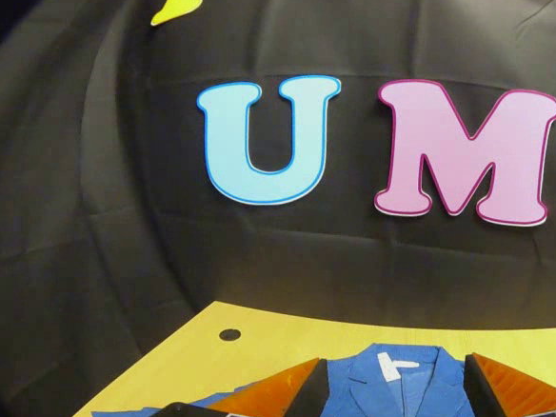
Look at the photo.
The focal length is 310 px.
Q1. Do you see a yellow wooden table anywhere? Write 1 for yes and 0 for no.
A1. 1

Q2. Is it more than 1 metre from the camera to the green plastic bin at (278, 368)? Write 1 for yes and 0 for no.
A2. I can't see the green plastic bin here.

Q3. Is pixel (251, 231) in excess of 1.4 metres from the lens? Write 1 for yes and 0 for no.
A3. 0

